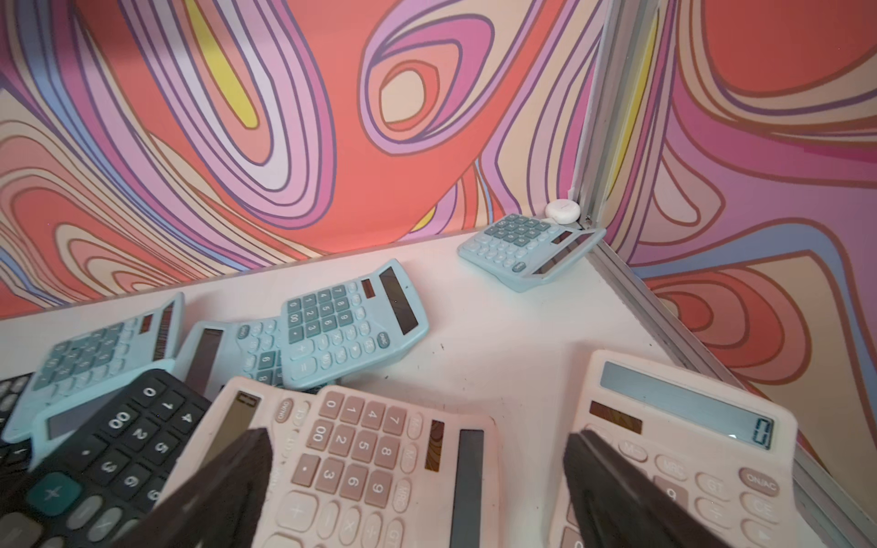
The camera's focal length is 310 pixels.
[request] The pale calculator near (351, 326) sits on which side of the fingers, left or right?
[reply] To center on the pale calculator near (351, 326), the arm must translate left.
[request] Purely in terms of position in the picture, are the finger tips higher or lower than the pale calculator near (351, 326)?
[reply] In the picture, the finger tips appear lower than the pale calculator near (351, 326).
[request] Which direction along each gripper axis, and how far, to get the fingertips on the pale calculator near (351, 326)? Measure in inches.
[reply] The fingertips will meet the pale calculator near (351, 326) after a gripper-frame move of 3.0 in left, 4.0 in down and 7.9 in forward.
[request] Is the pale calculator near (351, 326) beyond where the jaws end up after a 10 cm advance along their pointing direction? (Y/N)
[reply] Y
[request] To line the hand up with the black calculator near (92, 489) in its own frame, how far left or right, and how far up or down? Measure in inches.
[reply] The alignment correction needed for the black calculator near (92, 489) in the end effector's frame is 8.5 in left and 4.6 in down.
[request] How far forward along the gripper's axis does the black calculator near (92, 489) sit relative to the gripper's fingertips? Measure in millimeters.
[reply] Depth-wise, along the approach, the black calculator near (92, 489) lies in front of the fingers by 55 mm.
